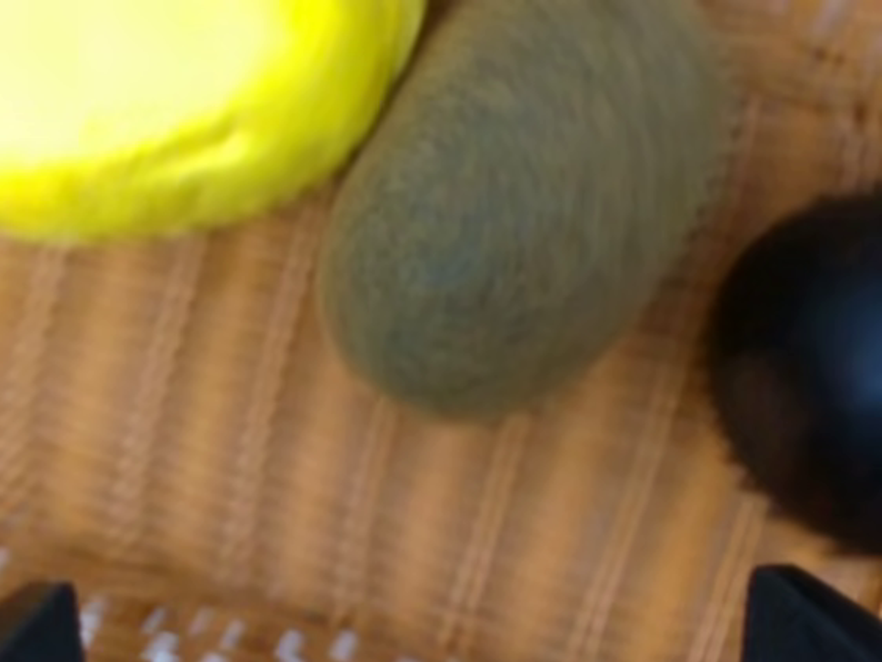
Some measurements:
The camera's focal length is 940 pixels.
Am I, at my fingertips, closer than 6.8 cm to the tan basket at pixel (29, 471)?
no
